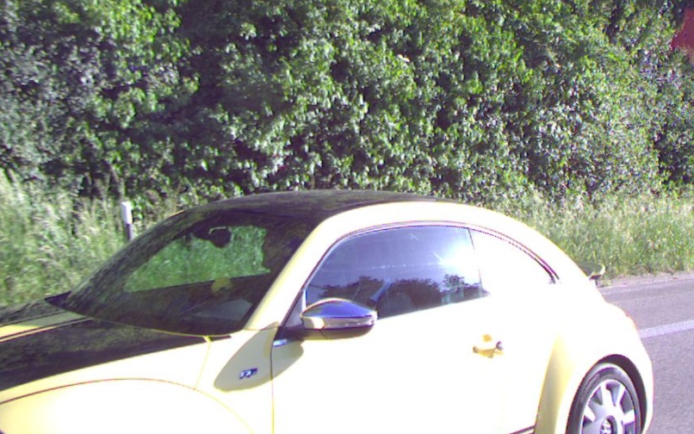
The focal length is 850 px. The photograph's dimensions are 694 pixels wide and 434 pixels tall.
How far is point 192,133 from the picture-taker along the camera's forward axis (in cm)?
1210

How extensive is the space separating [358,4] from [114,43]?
4.43m

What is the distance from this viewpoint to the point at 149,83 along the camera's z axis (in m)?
11.6

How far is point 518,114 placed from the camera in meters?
16.6

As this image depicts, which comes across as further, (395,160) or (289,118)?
(395,160)

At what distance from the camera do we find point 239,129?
11921 mm

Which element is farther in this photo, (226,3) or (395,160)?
(395,160)

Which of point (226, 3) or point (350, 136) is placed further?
point (350, 136)

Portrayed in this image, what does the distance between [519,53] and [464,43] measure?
1.08 metres

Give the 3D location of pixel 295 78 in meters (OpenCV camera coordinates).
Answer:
(-0.72, -1.87, 11.88)

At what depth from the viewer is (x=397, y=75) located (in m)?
14.1

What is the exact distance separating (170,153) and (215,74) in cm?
174

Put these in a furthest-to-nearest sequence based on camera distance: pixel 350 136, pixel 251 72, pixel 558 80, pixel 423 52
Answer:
pixel 558 80 > pixel 423 52 > pixel 350 136 > pixel 251 72

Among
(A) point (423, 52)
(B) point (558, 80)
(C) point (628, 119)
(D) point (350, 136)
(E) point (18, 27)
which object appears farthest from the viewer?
(C) point (628, 119)

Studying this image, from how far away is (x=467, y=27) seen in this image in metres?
16.4

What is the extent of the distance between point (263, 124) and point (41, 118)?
10.0 feet

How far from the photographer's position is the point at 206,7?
14394 millimetres

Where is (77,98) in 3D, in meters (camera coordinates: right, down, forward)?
(-3.50, -1.49, 11.01)

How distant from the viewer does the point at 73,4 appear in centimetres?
1101

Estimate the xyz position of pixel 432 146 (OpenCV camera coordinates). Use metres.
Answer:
(1.48, -1.18, 14.87)

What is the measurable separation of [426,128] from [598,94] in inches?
204

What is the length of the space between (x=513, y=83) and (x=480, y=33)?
1.23 metres

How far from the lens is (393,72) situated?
13.8 m
